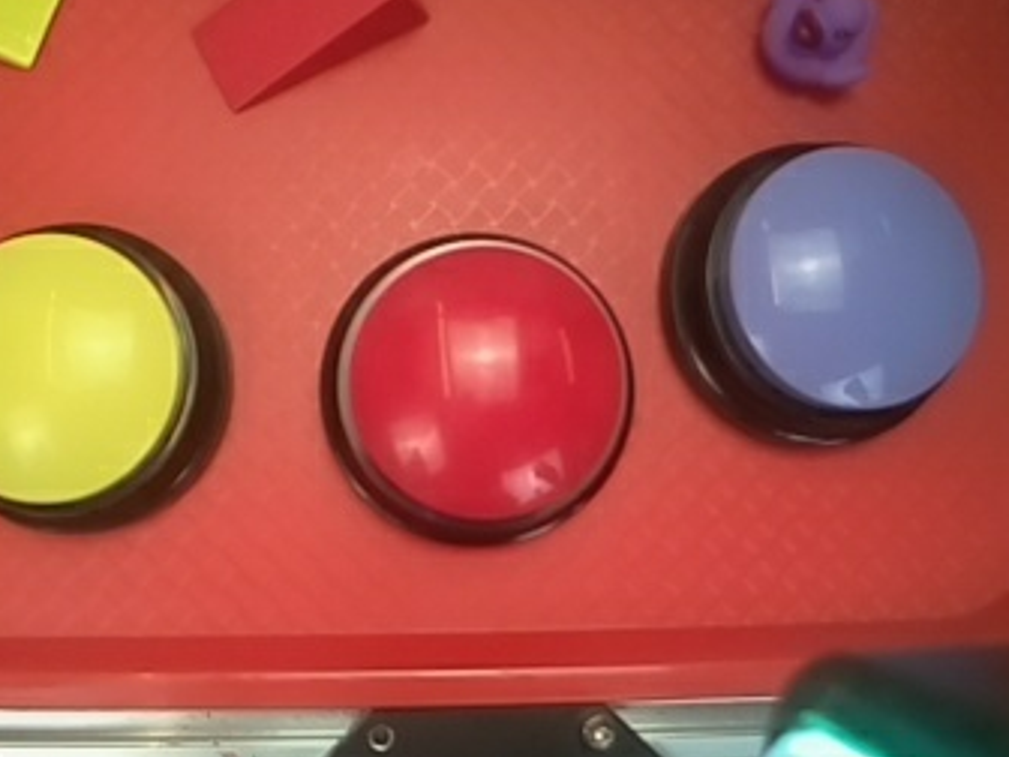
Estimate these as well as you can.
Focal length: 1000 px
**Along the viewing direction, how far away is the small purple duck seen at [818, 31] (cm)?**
27.9 centimeters

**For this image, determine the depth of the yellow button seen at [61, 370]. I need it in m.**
0.257 meters

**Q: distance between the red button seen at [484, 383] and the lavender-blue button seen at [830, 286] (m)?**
0.096 meters

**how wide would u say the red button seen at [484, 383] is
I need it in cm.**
8.2 centimeters

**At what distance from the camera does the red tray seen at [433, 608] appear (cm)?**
28.8 centimeters

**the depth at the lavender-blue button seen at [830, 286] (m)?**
0.261 meters

